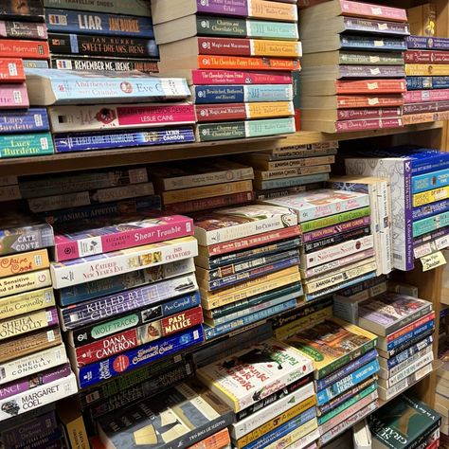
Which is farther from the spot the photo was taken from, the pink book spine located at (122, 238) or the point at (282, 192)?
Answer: the point at (282, 192)
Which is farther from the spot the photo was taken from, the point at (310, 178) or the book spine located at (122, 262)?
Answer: the point at (310, 178)
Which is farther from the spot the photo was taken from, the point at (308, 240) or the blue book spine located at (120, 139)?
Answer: the point at (308, 240)
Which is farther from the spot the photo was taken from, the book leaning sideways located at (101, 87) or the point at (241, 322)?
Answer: the point at (241, 322)
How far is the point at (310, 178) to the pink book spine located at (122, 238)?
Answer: 41.9 centimetres
